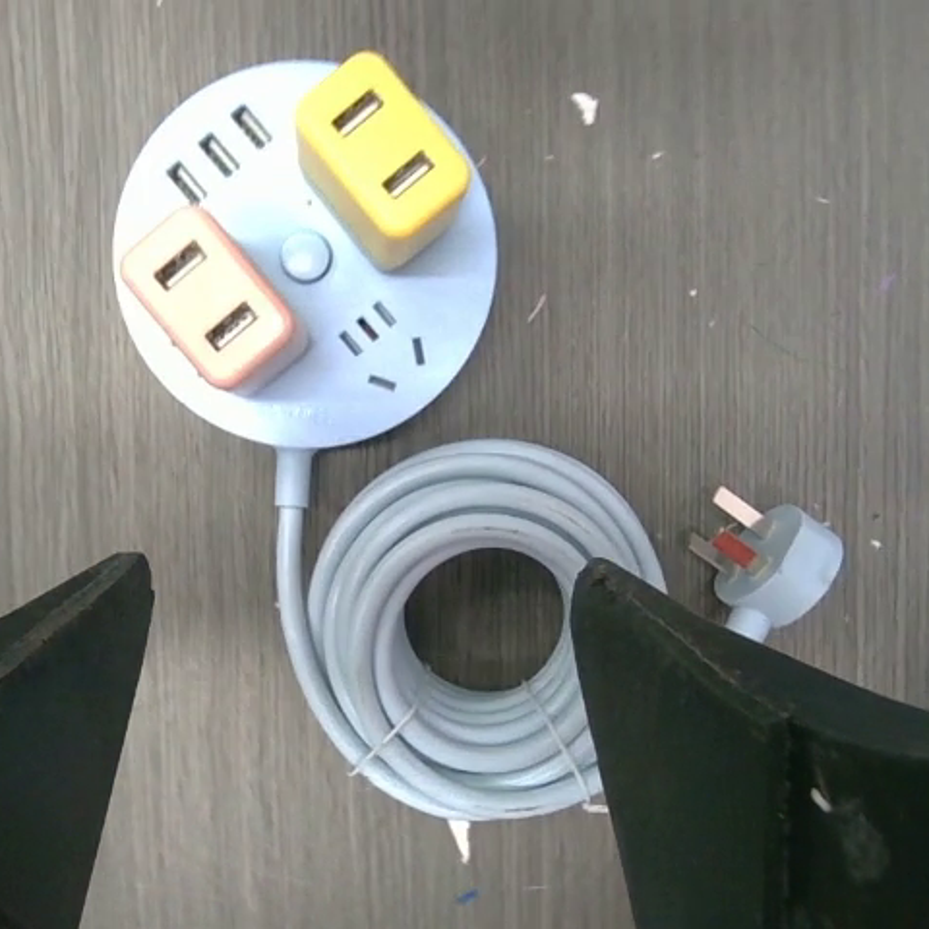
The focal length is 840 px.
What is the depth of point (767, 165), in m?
0.27
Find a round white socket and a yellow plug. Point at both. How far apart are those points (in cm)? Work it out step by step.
Round white socket: pixel (395, 324), depth ~ 23.7 cm
Yellow plug: pixel (384, 165), depth ~ 19.0 cm
Gap in the image plane ~ 2.8 cm
Depth gap = 23.7 - 19.0 = 4.7 cm
Distance = sqrt(gap in the image plane**2 + depth gap**2) = sqrt(2.8**2 + 4.7**2) = 5.5 cm
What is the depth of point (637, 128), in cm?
26.4
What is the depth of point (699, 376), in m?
0.27
